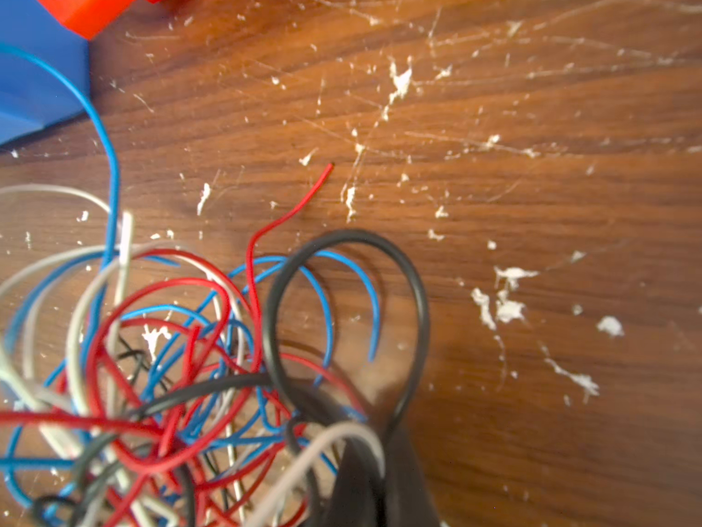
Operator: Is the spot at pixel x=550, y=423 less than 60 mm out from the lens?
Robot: No
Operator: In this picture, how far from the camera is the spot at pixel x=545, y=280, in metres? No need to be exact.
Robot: Its depth is about 0.09 m.
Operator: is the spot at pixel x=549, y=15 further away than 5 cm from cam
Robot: Yes
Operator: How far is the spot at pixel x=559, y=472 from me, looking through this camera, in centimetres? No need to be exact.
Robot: Looks like 8 cm.
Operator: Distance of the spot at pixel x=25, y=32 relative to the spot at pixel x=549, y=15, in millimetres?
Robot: My estimate is 203 mm.
